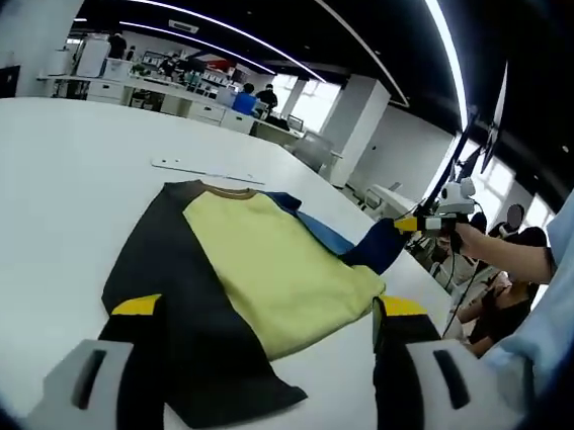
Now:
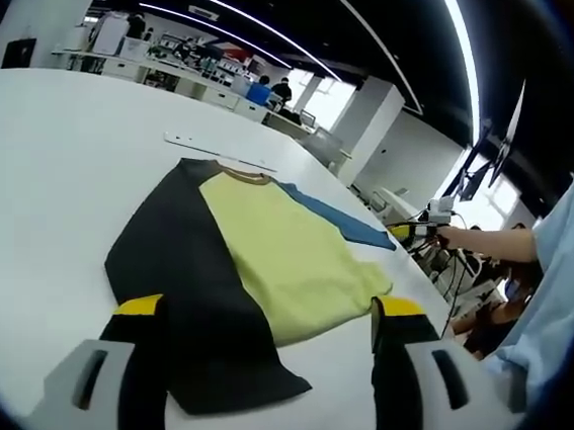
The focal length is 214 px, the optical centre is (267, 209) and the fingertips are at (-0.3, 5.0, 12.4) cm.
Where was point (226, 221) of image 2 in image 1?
[211, 243]
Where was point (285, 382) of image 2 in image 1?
[281, 393]
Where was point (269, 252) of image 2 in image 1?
[257, 269]
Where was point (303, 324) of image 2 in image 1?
[295, 336]
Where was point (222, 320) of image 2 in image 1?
[213, 339]
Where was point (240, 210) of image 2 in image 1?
[226, 229]
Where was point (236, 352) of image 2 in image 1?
[230, 368]
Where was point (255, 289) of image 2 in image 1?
[243, 308]
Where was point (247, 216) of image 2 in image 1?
[234, 234]
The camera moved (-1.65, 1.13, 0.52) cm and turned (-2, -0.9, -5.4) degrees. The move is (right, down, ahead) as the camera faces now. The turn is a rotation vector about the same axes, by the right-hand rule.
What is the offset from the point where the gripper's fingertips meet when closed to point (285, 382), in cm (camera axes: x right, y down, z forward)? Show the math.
Match in image 1: (281, 393)
Lens distortion: too large to triangulate
Estimated depth ≈ 12.8 cm
Right of the camera ≈ 1.4 cm
Down from the camera ≈ 13.9 cm
From the fingertips = (right, down, depth) - fingertips = (1.4, 13.9, 12.8) - (-0.3, 5.0, 12.4) = (1.7, 8.9, 0.4) cm
Would the fingertips close on that exact spot? no
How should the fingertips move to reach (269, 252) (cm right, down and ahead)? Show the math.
Match in image 1: (257, 269)
Lens distortion: small
Corrected for the turn = (257, 269) rotated by (2, 0.9, 5.4) degrees = (255, 260)
Disparity in x = 255 - 269 = -14 px
Pixels from centre = 255 - 267 = -12 px
Depth = (focal length · move right - pixels from centre · move ahead) / disparity = (214 · (-1.65) - (-12) · 0.52) / (-14) = (-353.1 - (-6.24)) / (-14) = -346.86 / (-14) = 24.8 cm
Right of the camera = (x - centre x) · depth / focal length = (269 - 267) · 24.8 / 214 = 0.2 cm
Down from the camera = (y - centre y) · depth / focal length = (252 - 209) · 24.8 / 214 = 5.0 cm
From the fingertips = (right, down, depth) - fingertips = (0.2, 5.0, 24.8) - (-0.3, 5.0, 12.4) = (0.5, 0.0, 12.4) cm
Would the fingertips close on that exact spot? no
